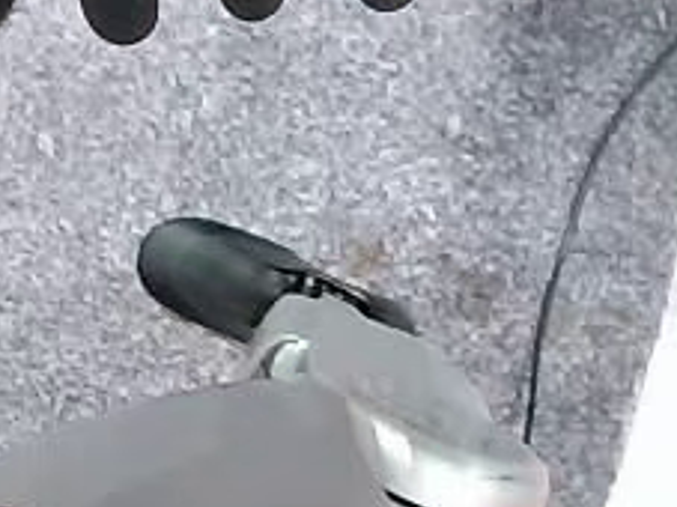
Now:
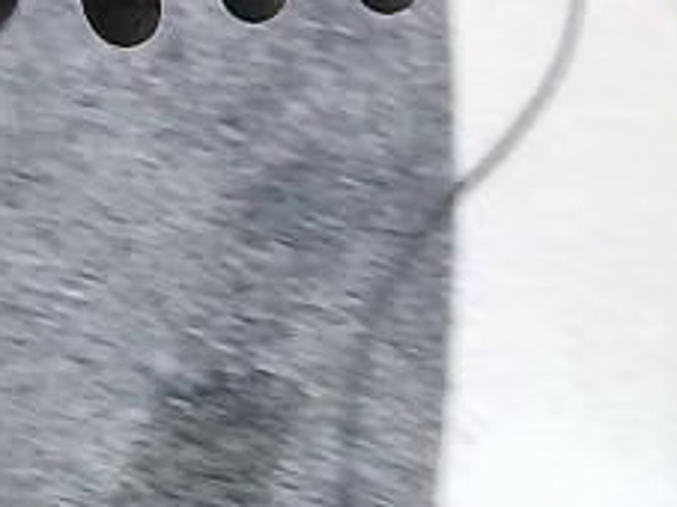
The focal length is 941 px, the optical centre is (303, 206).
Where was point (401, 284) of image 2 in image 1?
[663, 77]
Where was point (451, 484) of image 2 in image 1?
out of view
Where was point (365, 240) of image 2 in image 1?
[634, 38]
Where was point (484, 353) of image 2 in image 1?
out of view
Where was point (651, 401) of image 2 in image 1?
out of view
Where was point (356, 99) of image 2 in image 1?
out of view
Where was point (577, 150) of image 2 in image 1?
out of view
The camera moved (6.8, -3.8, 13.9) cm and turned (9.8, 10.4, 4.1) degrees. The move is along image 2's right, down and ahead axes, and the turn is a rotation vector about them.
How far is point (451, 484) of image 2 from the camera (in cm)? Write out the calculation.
In image 1: out of view, so can't triangulate
Estimated depth ≈ 58.0 cm
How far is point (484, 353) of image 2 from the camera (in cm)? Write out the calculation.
In image 1: out of view, so can't triangulate
Estimated depth ≈ 61.1 cm
